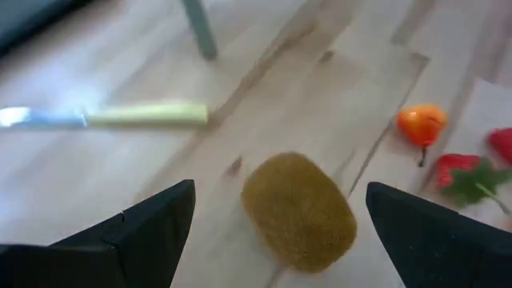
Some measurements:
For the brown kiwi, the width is 51 mm.
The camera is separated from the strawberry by 169 mm.
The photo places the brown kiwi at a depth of 138 mm.
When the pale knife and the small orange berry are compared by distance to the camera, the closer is the small orange berry.
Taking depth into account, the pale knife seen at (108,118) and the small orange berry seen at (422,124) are 253 mm apart.
